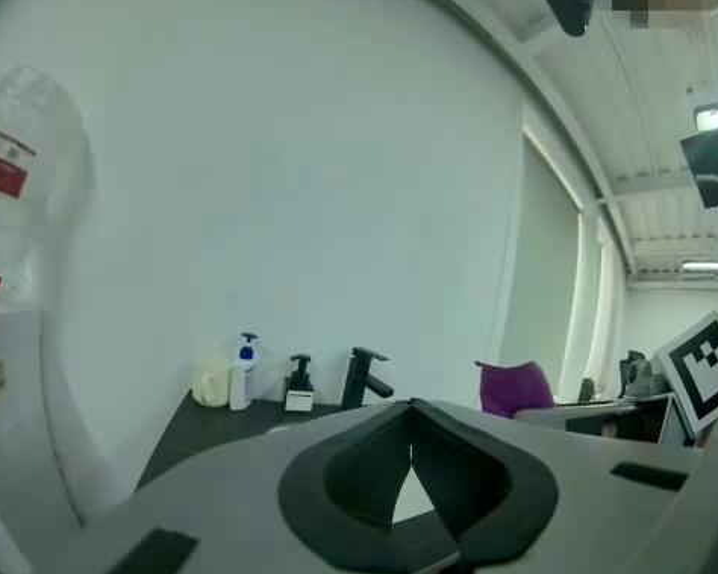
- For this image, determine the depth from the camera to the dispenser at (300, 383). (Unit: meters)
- It's about 0.583 m away.
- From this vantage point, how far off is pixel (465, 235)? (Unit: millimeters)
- Roughly 820 mm from the viewpoint.
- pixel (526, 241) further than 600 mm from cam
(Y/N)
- Y
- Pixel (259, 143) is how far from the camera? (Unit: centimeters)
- 54.6 cm, roughly.
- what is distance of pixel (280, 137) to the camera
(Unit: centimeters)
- Roughly 56.4 cm.
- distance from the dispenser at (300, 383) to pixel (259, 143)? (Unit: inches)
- About 25.5 in apart.
